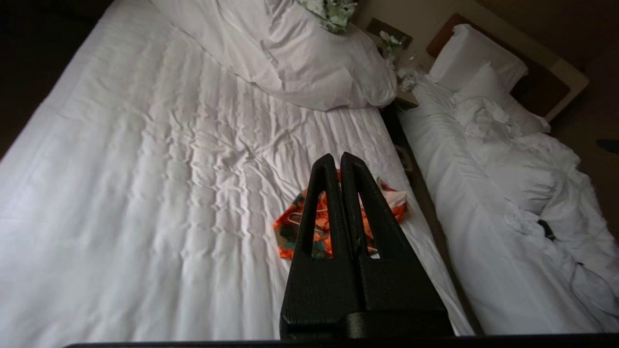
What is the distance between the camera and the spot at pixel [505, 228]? roughly 54.6 inches
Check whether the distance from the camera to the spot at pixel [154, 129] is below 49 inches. yes
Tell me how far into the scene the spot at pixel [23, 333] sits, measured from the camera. roughly 17.6 inches
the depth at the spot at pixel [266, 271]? roughly 27.8 inches
